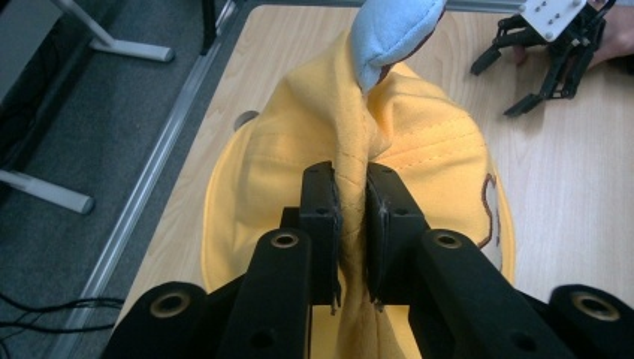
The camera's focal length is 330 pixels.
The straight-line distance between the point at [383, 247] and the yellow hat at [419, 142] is 8.7 cm.
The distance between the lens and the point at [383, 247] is 8.0 cm.
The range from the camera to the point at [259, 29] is 60.3 cm.
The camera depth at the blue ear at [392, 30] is 8.8 cm.
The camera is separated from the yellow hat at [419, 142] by 15.3 cm.
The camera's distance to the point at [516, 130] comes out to 42.7 cm.
